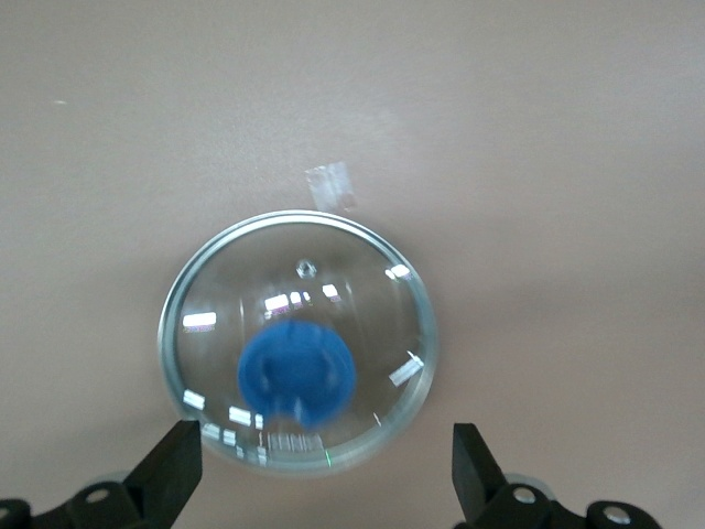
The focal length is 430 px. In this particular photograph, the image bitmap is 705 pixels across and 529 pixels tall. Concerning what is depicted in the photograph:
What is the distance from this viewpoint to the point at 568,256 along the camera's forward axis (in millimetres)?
286

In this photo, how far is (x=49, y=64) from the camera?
0.237 meters

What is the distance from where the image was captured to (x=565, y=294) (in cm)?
29.0

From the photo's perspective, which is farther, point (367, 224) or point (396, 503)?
point (396, 503)

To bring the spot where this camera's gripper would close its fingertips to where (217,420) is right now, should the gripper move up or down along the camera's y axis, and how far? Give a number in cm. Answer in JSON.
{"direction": "down", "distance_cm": 3.6}

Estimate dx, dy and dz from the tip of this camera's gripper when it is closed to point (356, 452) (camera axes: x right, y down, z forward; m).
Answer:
(0.011, 0.063, 0.127)

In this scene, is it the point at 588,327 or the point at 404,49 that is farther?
the point at 588,327

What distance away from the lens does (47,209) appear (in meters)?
0.248

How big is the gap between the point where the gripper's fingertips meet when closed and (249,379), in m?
0.079

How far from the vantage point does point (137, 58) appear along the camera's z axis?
241 millimetres

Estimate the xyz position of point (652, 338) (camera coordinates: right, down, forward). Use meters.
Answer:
(0.212, 0.050, 0.302)

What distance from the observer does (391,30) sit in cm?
25.3

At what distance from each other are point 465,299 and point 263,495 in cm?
19.1

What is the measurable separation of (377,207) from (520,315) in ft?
0.402

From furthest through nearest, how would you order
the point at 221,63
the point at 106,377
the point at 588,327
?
the point at 588,327 → the point at 106,377 → the point at 221,63

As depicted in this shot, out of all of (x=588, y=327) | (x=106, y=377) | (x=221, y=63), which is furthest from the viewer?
(x=588, y=327)

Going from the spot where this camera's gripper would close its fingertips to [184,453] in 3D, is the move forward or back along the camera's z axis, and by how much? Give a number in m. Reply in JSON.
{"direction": "back", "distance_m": 0.029}

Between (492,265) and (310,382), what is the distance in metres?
0.142

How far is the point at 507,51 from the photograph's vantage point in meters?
0.261

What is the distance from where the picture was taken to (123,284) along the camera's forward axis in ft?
0.849

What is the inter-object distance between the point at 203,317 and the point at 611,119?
29.1 centimetres

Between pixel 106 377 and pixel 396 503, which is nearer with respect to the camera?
pixel 106 377

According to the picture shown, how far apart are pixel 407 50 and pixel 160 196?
17.2 centimetres

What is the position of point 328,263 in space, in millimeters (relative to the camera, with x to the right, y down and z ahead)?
(-17, -3, 269)

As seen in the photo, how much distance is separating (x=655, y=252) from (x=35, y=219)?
0.398 meters

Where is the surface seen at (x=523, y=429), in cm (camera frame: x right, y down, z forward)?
(12.0, 11.4, 30.3)

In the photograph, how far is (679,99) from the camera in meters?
0.277
